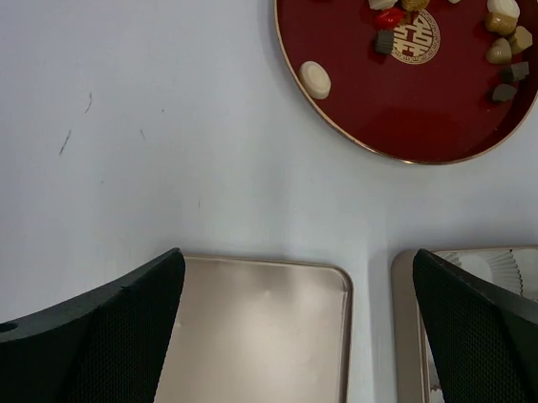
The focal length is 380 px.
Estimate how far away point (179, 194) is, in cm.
34.0
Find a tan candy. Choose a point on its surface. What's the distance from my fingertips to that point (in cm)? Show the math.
Where the fingertips would meet: at (298, 261), depth ≈ 14.9 cm
Tan candy: at (502, 24), depth ≈ 40.6 cm
Forward = object depth − fingertip depth = 40.6 − 14.9 = 25.7 cm
Right of the fingertips ≈ 21.7 cm
Down from the fingertips ≈ -22.7 cm
Distance = √(forward² + right² + down²) = √(25.7² + 21.7² + (-22.7)²) = 40.6 cm
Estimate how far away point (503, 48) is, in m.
0.409
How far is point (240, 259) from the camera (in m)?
0.341
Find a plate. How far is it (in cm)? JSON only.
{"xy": [413, 105], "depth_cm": 39.3}
